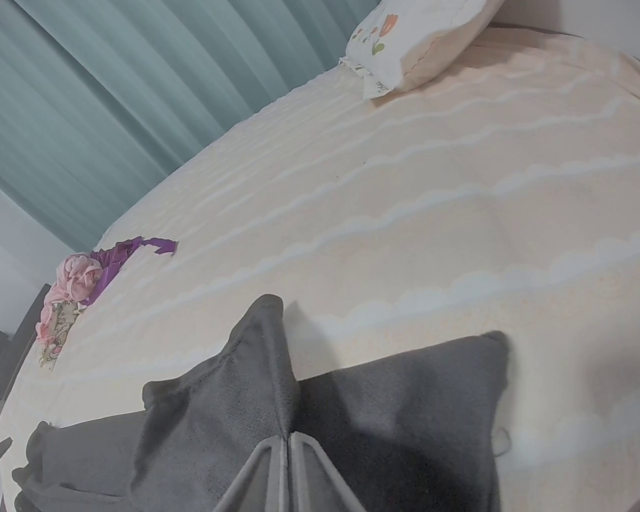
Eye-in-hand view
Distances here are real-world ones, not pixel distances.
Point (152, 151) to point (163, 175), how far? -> ~0.172 m
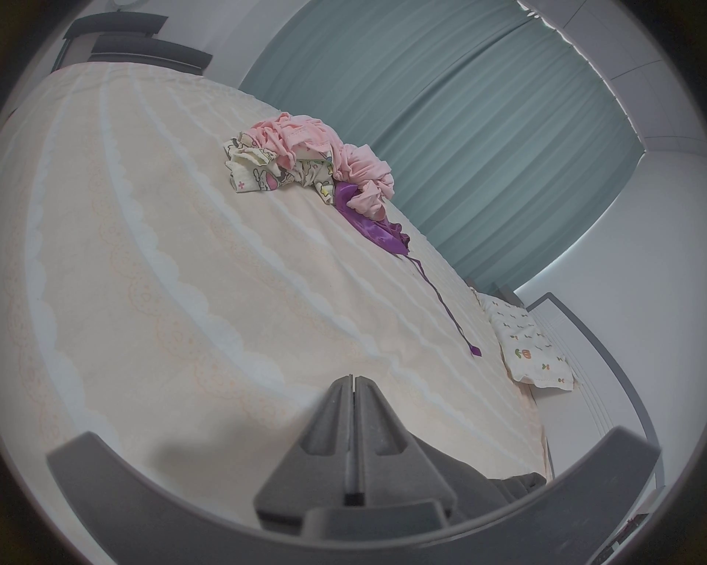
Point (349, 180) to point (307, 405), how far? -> ~0.356 m
